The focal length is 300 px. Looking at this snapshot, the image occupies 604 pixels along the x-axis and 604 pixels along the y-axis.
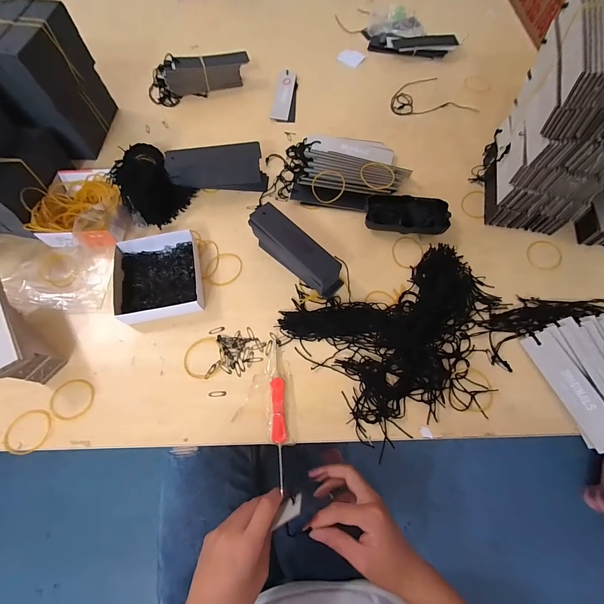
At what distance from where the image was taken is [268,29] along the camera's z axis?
0.64 m

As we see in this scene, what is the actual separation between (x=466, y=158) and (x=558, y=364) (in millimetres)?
331

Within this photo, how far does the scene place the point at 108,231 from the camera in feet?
1.28

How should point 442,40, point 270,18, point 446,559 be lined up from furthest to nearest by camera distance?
point 446,559, point 270,18, point 442,40

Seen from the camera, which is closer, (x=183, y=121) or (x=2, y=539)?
(x=183, y=121)

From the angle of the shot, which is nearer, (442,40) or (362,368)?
(362,368)

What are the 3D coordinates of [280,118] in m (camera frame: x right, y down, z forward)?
(-0.036, -0.312, 0.514)

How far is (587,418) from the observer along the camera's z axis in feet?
1.03

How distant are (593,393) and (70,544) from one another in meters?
1.28

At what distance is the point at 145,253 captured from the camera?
39.8 centimetres

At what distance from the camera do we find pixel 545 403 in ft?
1.08

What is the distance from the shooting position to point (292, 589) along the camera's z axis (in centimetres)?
37.3

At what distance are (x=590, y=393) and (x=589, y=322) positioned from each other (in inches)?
3.37

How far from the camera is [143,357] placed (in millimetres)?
350

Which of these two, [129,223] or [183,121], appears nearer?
[129,223]

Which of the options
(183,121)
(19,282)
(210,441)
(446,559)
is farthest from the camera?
(446,559)

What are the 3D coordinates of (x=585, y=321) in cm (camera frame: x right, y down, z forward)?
(33.1, 2.3, 35.2)

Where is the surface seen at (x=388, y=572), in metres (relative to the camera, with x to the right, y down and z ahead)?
(0.086, 0.268, 0.300)

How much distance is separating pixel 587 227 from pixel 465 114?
0.898ft

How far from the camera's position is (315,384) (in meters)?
0.34

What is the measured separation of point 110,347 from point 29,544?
3.150 feet

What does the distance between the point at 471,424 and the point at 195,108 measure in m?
0.63

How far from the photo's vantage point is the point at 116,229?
0.40 m
